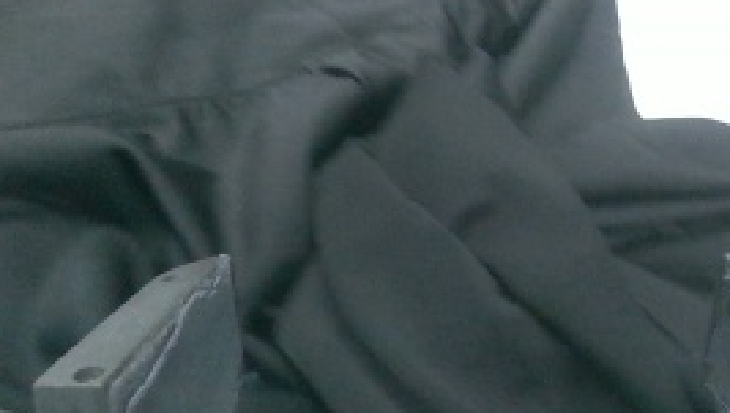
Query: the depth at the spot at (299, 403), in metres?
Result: 0.166 metres.
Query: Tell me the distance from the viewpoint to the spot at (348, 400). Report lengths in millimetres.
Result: 166 millimetres.
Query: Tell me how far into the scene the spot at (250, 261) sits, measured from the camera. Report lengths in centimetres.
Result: 18.1 centimetres.
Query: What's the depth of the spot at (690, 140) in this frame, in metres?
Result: 0.244 metres.
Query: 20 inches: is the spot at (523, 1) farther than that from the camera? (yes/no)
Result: No.
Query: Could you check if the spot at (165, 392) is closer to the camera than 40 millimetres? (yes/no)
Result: No.
